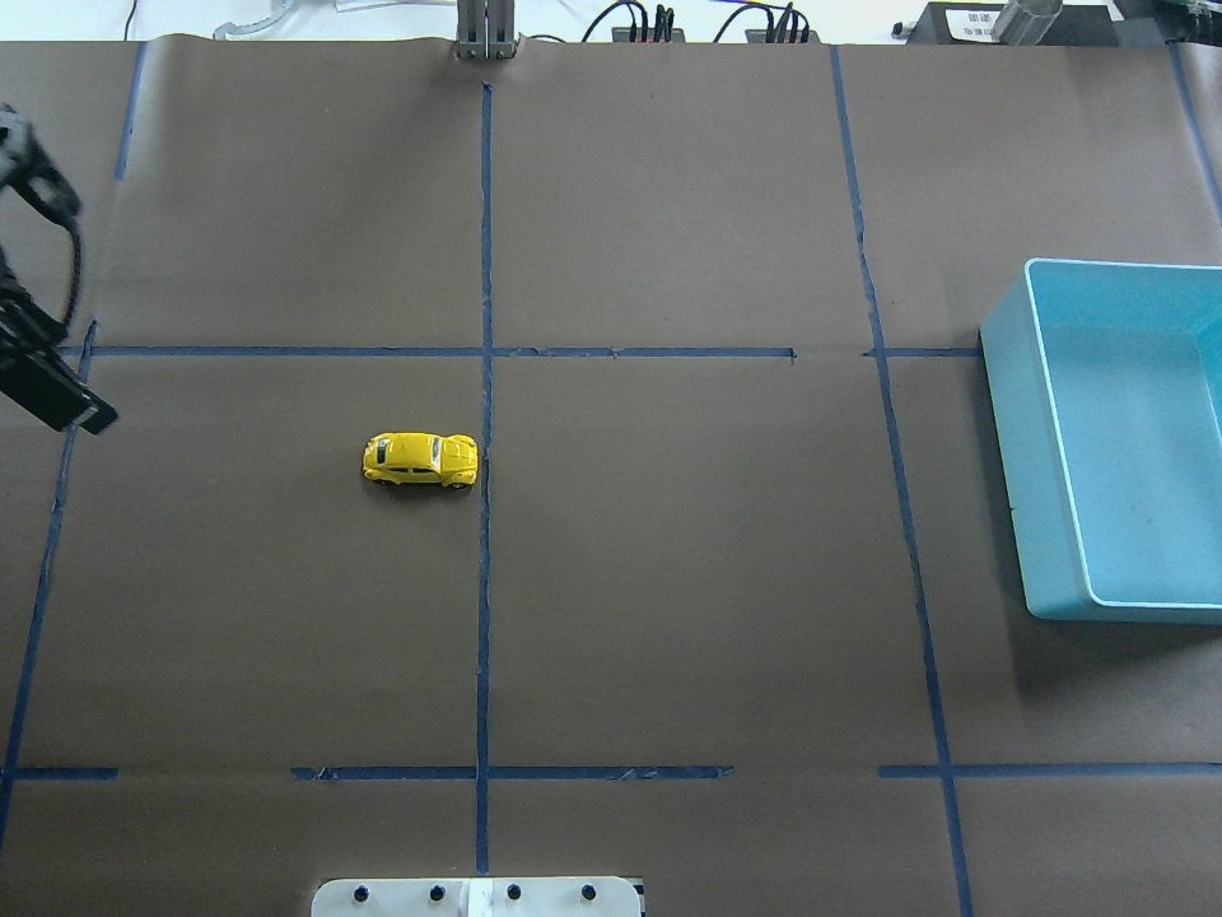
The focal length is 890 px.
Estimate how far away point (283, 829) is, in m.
0.74
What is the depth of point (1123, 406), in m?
0.87
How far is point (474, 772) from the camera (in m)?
0.76
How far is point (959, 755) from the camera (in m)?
0.77
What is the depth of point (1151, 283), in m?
0.84
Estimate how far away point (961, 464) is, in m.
0.86
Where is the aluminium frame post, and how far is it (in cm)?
(485, 29), 99.1 cm
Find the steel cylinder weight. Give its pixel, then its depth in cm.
(1020, 22), 107.6 cm
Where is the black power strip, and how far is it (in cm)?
(619, 23), 118.3 cm
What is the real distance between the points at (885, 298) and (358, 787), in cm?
70.4
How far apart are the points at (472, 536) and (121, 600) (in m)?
0.32
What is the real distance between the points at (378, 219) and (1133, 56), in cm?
90.0
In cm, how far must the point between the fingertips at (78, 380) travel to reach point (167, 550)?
23.5
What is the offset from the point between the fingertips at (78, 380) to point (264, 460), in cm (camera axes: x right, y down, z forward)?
7.3, 5.8, 21.9
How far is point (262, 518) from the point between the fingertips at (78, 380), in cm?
24.1
